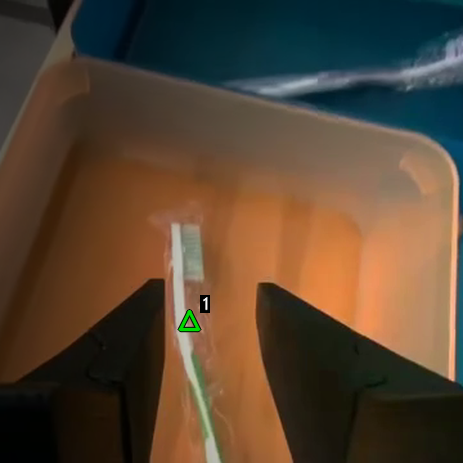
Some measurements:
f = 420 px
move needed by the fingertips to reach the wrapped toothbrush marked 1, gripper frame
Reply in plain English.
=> The hand-frame displacement from the fingertips to the wrapped toothbrush marked 1 is 0.4 cm to the left, 5.1 cm down and 7.7 cm forward.
